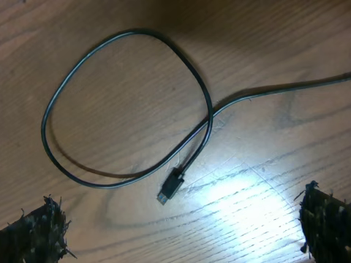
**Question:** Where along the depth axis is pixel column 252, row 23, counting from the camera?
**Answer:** Pixel column 252, row 23 lies at roughly 224 millimeters from the camera.

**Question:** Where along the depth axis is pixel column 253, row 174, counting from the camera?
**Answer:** Pixel column 253, row 174 lies at roughly 250 millimeters from the camera.

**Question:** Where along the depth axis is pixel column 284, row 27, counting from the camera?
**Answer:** Pixel column 284, row 27 lies at roughly 220 millimeters from the camera.

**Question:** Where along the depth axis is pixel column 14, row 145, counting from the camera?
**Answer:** Pixel column 14, row 145 lies at roughly 284 millimeters from the camera.

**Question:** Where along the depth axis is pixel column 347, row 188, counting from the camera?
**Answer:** Pixel column 347, row 188 lies at roughly 240 millimeters from the camera.

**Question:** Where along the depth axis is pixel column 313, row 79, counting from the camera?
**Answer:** Pixel column 313, row 79 lies at roughly 225 millimeters from the camera.

